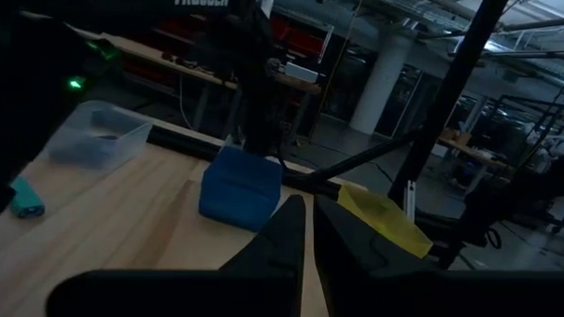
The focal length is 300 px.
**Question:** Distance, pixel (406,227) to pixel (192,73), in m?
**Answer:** 2.410 metres

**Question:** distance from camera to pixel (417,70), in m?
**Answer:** 5.305 metres

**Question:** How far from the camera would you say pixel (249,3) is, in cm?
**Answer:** 37.0 centimetres

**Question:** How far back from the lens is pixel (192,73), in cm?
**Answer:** 259.3 centimetres

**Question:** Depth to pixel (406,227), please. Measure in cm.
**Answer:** 58.5 centimetres

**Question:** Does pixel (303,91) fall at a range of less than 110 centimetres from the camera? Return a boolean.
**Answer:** False

